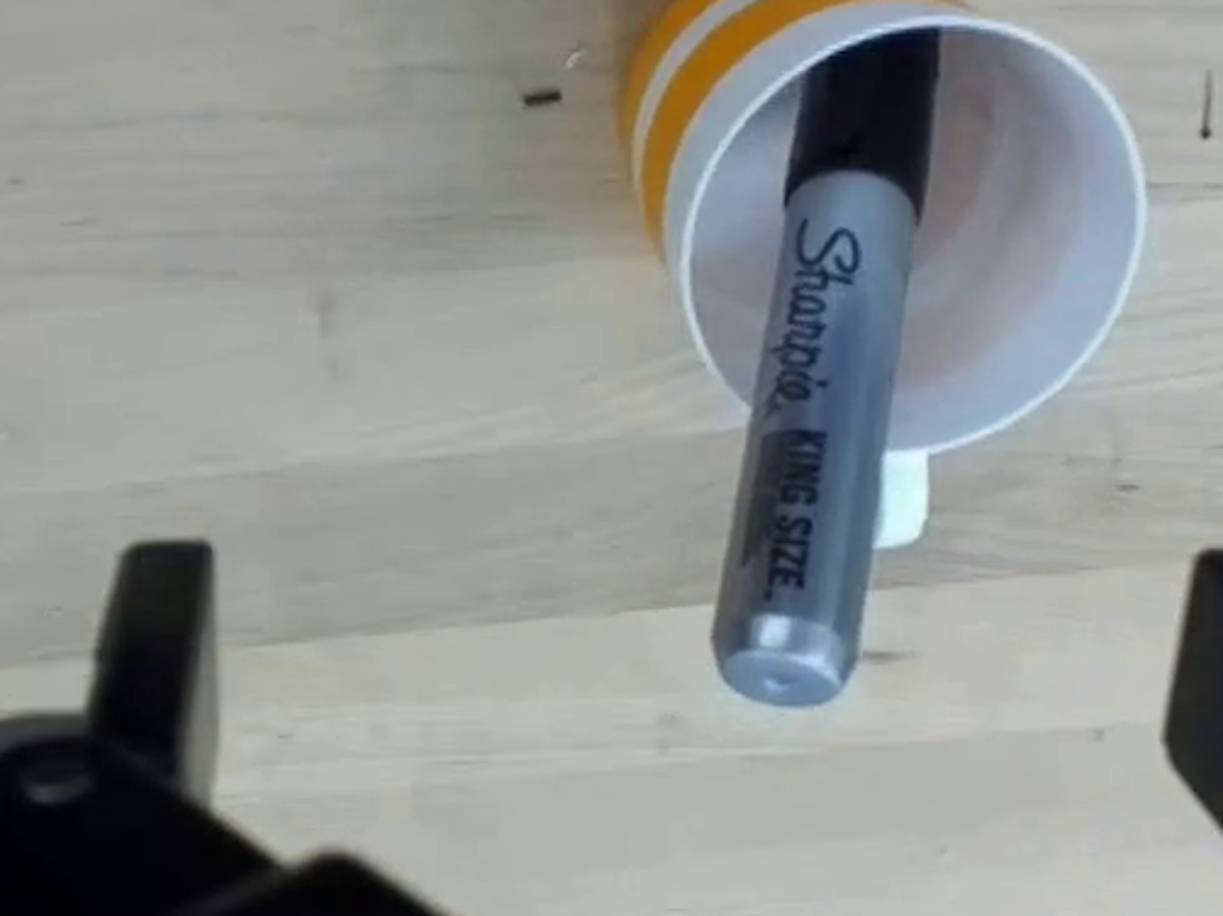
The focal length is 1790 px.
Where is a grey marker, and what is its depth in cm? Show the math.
Pixel: (858, 144)
Edge pixels: (763, 354), (895, 375)
Apparent size = √((895 − 763)² + (375 − 354)²) = 134 px
Actual size ≈ 2.0 cm
Distance = focal length × actual size ÷ apparent size = 1790 × 2.0 ÷ 134 = 26.7 cm
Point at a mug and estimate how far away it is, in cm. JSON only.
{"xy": [1031, 222], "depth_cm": 30.6}
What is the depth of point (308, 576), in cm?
39.1
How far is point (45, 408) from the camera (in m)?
0.37
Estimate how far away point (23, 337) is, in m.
0.37
